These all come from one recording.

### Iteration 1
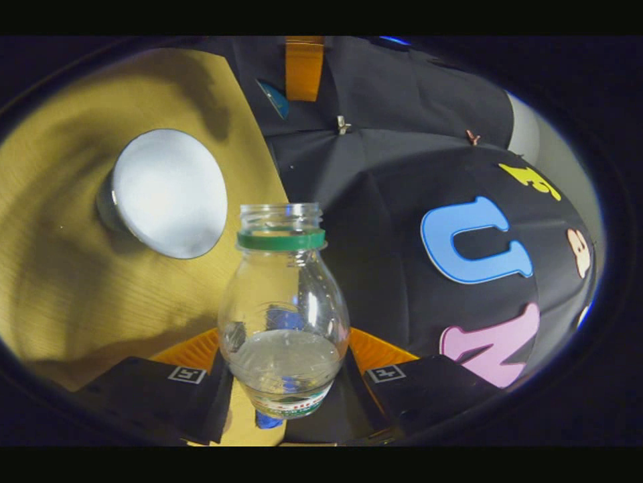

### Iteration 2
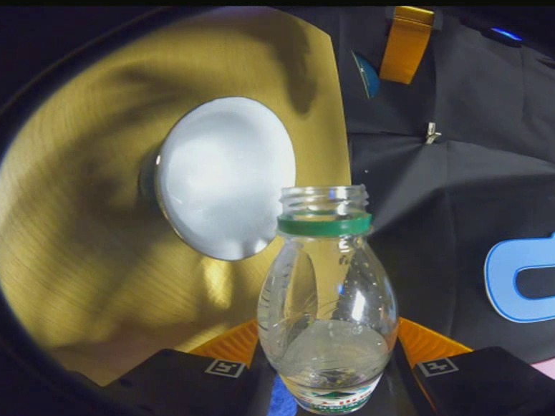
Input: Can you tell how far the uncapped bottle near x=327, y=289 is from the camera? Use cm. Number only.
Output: 7.6
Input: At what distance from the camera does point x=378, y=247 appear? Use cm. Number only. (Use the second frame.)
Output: 55.8
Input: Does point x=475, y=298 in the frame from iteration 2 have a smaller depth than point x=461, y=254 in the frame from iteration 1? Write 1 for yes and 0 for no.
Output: 1
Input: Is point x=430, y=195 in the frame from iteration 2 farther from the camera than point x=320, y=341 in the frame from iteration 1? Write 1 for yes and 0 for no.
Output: 1
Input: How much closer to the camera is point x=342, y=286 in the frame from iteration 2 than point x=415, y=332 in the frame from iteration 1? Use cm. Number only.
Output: 37.3
